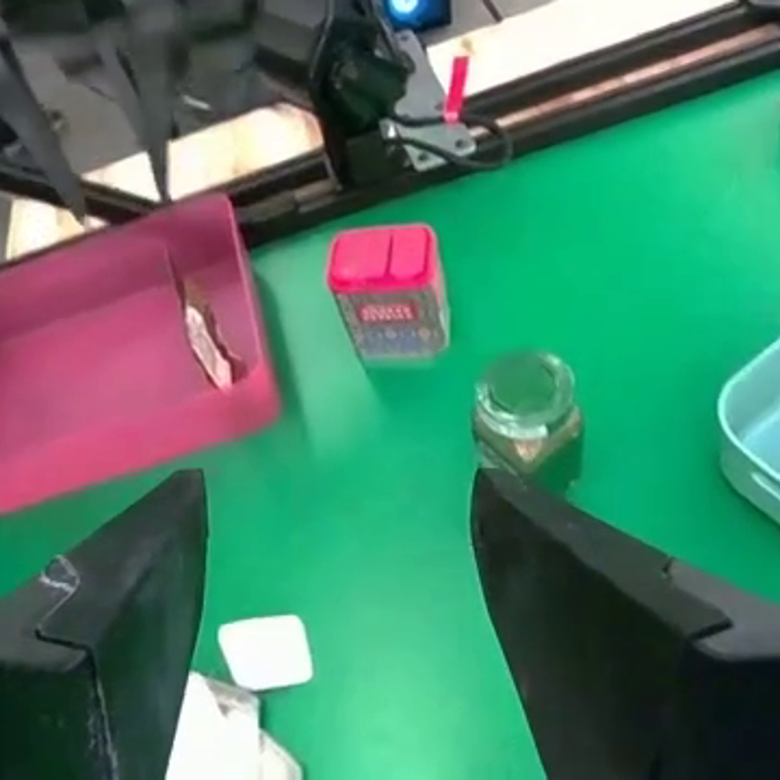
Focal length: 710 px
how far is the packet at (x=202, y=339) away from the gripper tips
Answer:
about 35.1 centimeters
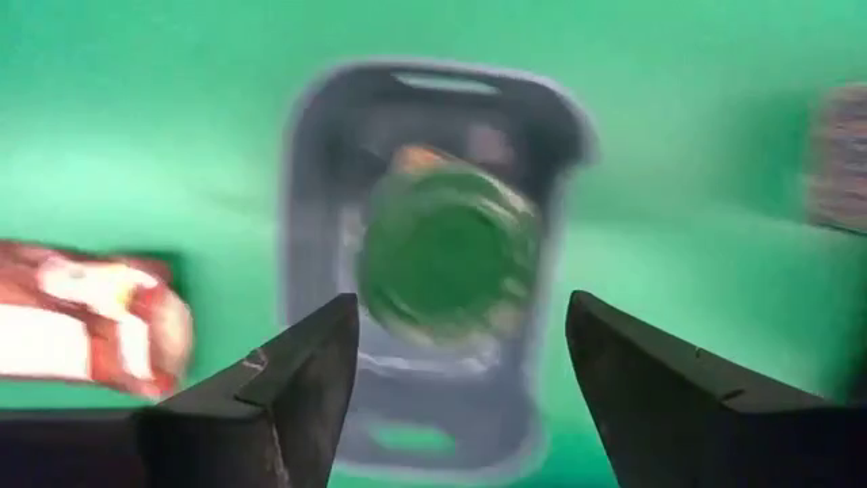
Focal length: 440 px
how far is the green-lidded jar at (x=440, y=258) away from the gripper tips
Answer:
about 1.7 centimeters
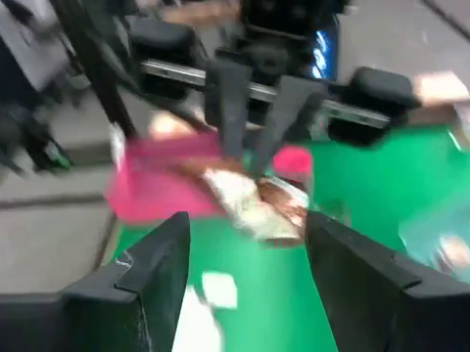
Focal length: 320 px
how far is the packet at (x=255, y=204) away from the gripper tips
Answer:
about 5.0 centimeters
